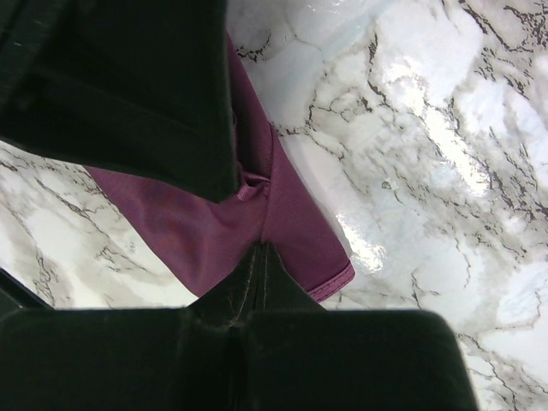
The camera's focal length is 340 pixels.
The range from the camera to the spot at (228, 28) is 134 millimeters.
The range from the camera to the spot at (390, 60) is 130 millimeters.
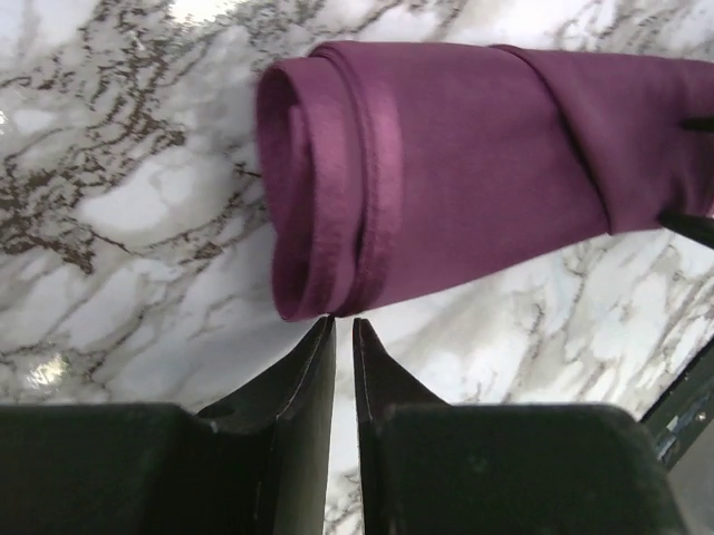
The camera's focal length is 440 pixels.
The range from the camera to the spot at (588, 193) is 189 millimeters.
The range from the camera to the spot at (222, 182) is 127 millimeters.
